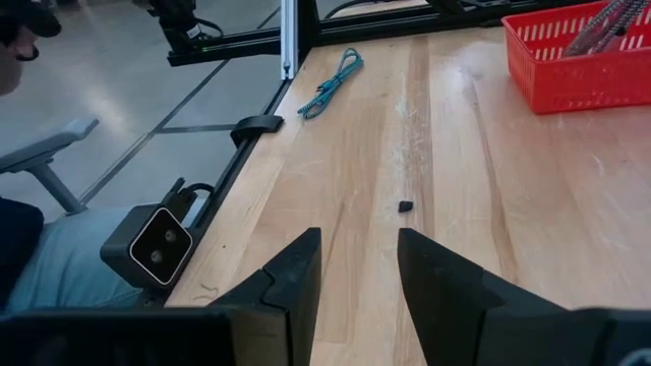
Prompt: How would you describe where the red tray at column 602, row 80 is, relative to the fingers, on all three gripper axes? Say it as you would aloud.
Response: Right by two hundred thirteen millimetres; up by forty-one millimetres; forward by one hundred eighty-four millimetres.

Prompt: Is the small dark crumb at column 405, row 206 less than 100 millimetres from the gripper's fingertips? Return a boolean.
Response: False

